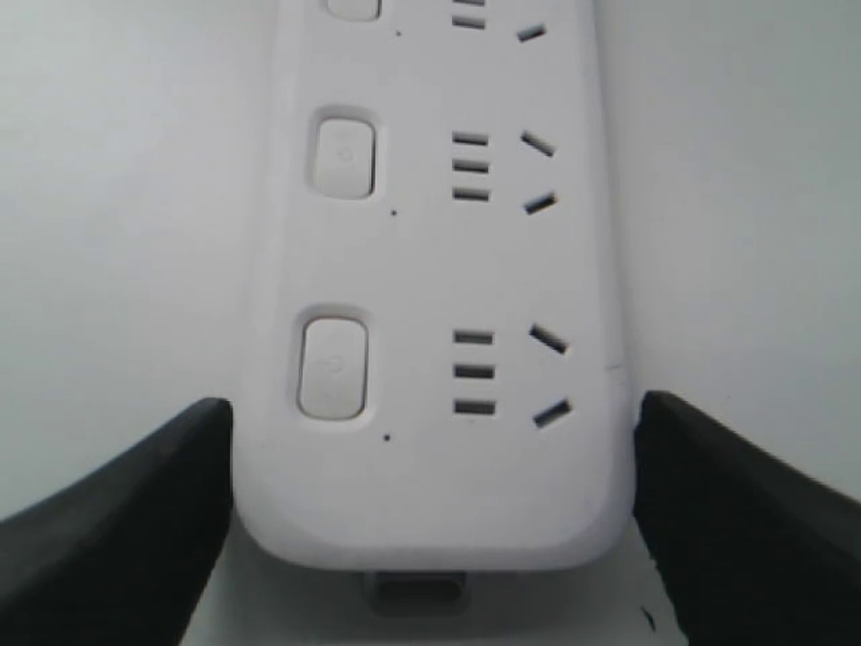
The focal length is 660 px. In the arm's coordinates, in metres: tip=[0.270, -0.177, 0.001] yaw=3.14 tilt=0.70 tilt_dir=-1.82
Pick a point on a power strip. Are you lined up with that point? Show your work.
Power strip: pixel (435, 413)
Going straight down, the gripper lands at: (437, 469)
Error right in the picture ≈ -0.002 m
Error up in the picture ≈ 0.009 m
Picture right, in the arm's axes = (cos(yaw), sin(yaw)) = (cos(3.14), sin(3.14)) = (-1.000, 0.002)
Picture up, in the arm's axes = (-sin(yaw), cos(yaw)) = (-0.002, -1.000)
Move = error right * picture right + error up * picture up = -0.002 * (-1.000, 0.002) + 0.009 * (-0.002, -1.000) = (0.002, -0.009) m
Goal = tip + move = (0.270, -0.177) + (0.002, -0.009) = (0.272, -0.186) m
Distance to move = sqrt(0.002^2 + (-0.009)^2) = 0.009 m
Lined up (within 0.02 m)? 0.009 < 0.02, so yes
